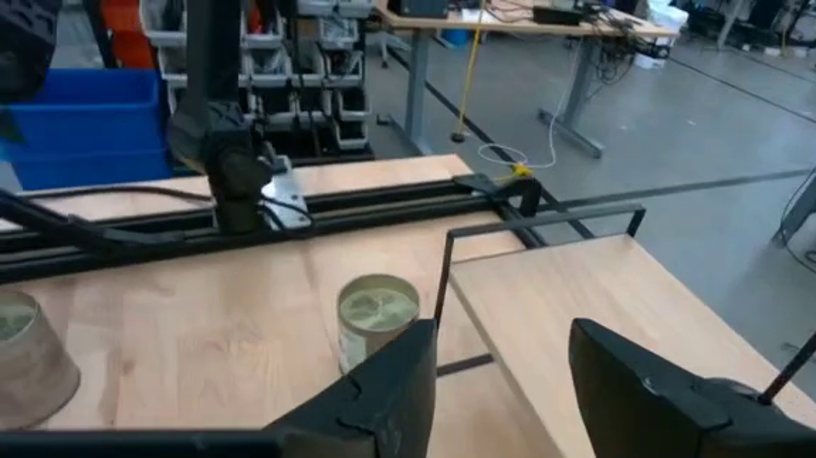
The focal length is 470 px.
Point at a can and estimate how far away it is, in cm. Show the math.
Location: (379, 298)
Endpoints: (338, 334), (409, 284)
Size in the image = sqrt((409 - 338)^2 + (334 - 284)^2) = 87 px
Physical size: about 8.0 cm
Distance = focal length * physical size / size in the image = 470 * 8.0 / 87 = 43.2 cm
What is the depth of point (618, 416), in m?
0.081
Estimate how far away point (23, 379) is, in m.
0.356
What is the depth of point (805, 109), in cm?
447.4
